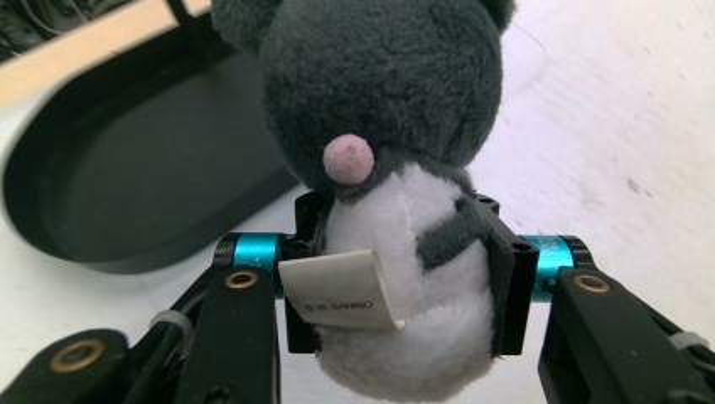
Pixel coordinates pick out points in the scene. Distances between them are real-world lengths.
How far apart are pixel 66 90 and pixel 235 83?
0.111 m

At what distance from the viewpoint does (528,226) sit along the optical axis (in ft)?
0.726

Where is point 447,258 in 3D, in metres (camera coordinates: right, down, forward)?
(0.019, 0.012, 0.074)

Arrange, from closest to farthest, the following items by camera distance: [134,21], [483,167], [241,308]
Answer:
[241,308] < [483,167] < [134,21]

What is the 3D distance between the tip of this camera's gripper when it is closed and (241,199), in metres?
0.120

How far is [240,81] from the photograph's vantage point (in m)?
0.278

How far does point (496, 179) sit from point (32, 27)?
1705mm

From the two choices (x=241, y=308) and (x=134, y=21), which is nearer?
(x=241, y=308)

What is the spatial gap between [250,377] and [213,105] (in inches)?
10.01

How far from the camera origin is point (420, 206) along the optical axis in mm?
71

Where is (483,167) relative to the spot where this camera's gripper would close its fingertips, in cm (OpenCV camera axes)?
(7.3, -2.9, 12.9)

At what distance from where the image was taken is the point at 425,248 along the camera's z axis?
7.2 cm

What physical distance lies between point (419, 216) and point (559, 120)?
237mm

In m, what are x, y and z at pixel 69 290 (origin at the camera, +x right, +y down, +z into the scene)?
(-0.164, 0.051, 0.207)

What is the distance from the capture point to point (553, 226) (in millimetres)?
221

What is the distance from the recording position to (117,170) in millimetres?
244

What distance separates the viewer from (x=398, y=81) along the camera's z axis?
0.066 m

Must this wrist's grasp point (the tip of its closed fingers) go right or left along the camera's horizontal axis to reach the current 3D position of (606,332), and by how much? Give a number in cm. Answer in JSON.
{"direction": "right", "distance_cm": 3.0}

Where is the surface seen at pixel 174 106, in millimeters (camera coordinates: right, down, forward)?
(-134, -70, 268)

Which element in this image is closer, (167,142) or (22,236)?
(22,236)

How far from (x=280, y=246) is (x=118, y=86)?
259 millimetres

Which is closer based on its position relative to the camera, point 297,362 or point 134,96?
point 297,362

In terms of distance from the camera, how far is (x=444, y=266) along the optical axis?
0.074m

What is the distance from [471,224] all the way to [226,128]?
0.222 meters

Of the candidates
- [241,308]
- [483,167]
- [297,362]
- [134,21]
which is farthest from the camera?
[134,21]

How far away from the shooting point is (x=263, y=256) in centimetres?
8.4

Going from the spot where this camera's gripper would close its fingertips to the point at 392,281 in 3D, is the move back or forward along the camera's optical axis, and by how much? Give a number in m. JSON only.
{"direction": "back", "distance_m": 0.041}
